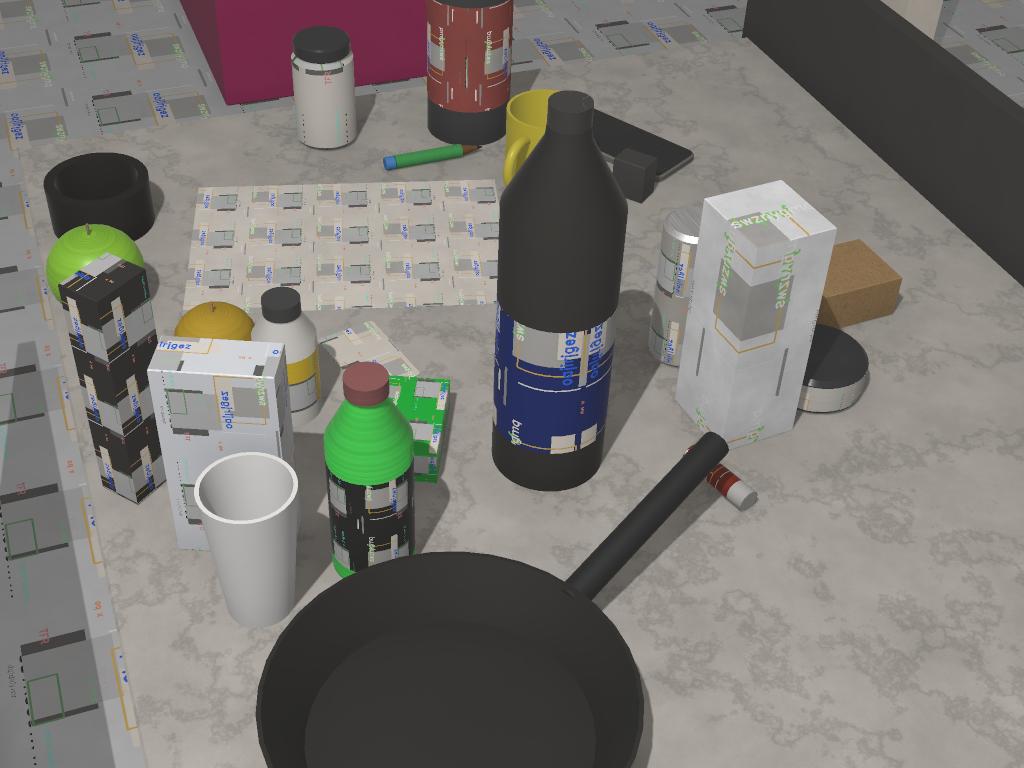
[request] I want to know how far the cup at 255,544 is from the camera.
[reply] roughly 875 millimetres
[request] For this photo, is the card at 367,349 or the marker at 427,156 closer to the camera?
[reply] the card
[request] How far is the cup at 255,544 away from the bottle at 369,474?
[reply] roughly 86 millimetres
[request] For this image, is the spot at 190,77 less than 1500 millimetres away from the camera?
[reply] no
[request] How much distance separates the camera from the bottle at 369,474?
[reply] roughly 897 millimetres
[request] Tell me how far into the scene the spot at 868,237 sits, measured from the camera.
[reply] roughly 1334 millimetres
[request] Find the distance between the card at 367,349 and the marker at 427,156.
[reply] roughly 308 millimetres
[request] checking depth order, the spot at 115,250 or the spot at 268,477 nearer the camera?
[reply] the spot at 268,477
